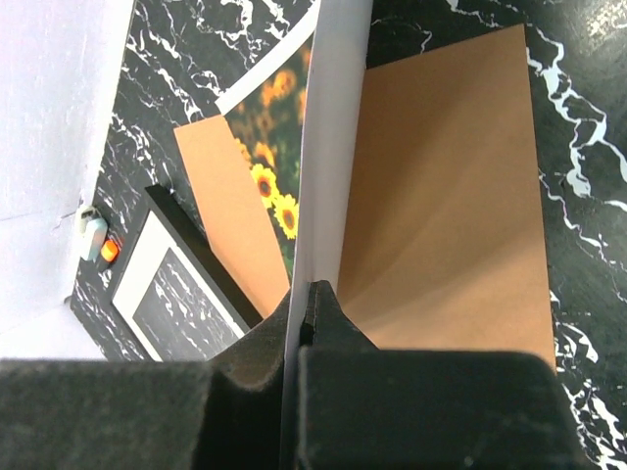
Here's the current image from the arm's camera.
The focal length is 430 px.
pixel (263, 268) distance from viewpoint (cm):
51.8
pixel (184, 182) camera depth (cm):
55.9
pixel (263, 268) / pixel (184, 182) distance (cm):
15.8
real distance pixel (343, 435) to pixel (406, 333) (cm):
40.6
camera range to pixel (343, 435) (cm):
3.0
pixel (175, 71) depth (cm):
49.5
